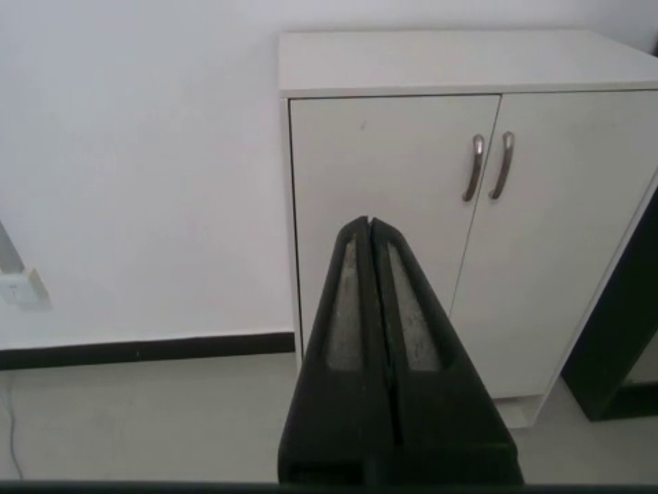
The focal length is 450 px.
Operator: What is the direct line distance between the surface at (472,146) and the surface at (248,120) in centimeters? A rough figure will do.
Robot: Around 40 cm.
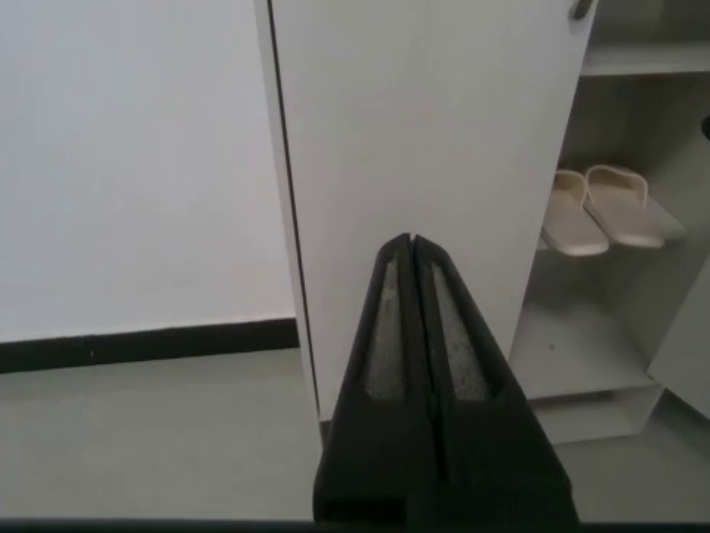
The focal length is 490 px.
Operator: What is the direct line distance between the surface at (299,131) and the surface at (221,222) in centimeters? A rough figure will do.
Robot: Around 41 cm.
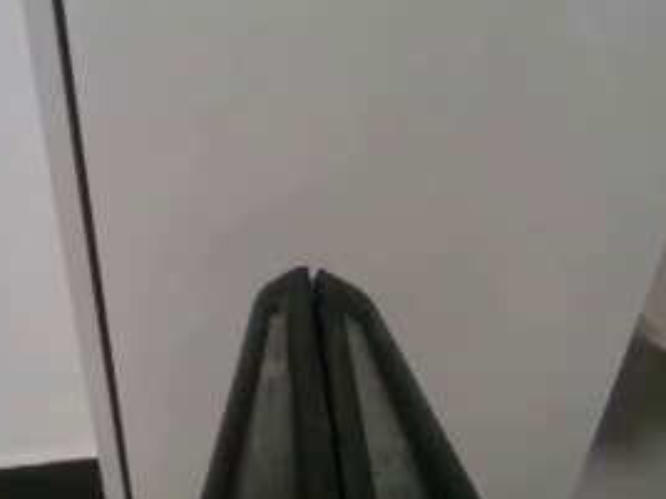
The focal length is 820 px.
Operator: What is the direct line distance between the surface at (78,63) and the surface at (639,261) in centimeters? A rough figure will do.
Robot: Around 24 cm.
